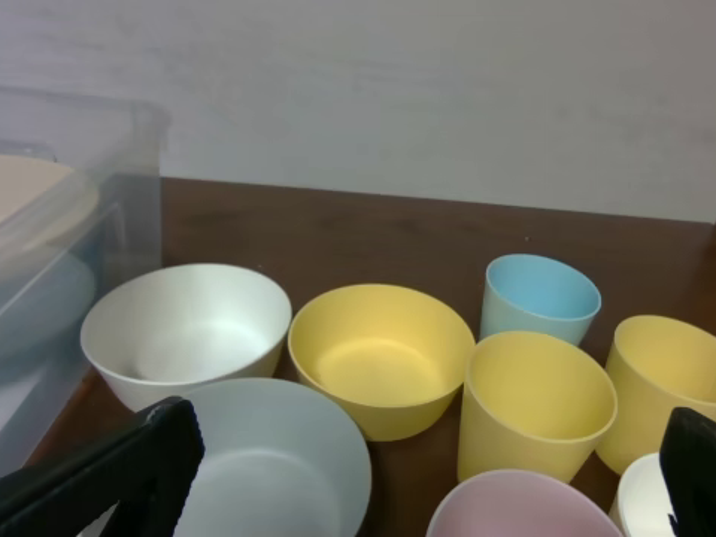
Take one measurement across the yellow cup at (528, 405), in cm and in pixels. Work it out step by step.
Physical size ~ 7.4 cm
Endpoints: (463, 405), (617, 407)
Size in pixels = sqrt((617 - 463)**2 + (407 - 405)**2) = 154 px
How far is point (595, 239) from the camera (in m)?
0.59
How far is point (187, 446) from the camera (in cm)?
9.3
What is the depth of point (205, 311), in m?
0.35
